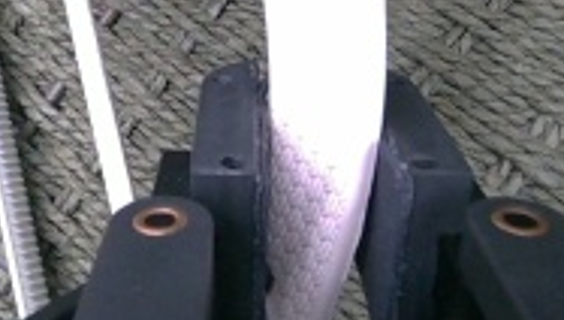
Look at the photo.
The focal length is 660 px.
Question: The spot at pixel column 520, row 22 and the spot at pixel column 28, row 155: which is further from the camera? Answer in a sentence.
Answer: That would be the spot at pixel column 28, row 155.

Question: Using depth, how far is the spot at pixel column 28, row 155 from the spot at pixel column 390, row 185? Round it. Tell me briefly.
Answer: Around 13 cm.

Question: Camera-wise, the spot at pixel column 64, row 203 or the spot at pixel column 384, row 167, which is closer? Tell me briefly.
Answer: The spot at pixel column 384, row 167.

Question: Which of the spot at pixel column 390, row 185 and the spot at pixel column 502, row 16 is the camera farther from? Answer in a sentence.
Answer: That would be the spot at pixel column 502, row 16.

